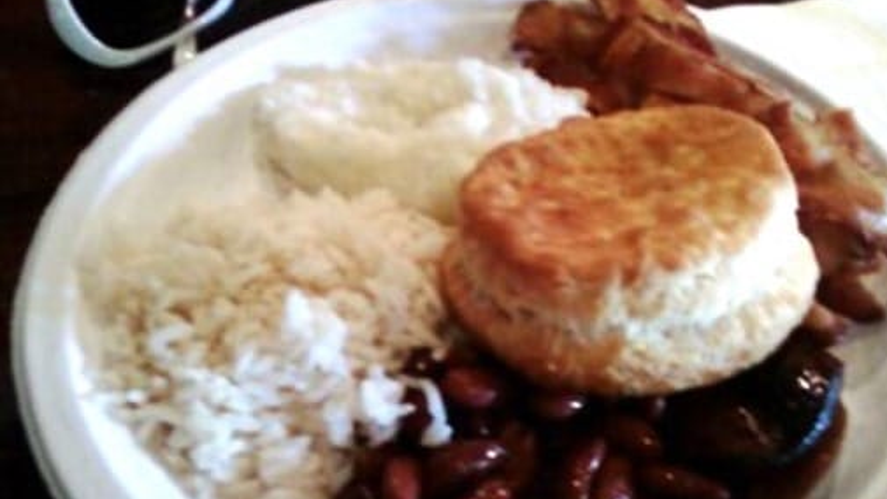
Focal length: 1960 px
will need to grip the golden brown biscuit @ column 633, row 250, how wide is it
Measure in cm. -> About 8.3 centimeters across.
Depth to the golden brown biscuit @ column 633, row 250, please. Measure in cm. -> About 43.8 centimeters.
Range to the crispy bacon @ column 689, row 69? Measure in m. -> Depth: 0.523 meters.
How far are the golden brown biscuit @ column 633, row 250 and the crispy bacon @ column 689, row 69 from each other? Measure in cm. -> That's roughly 10.0 centimeters.
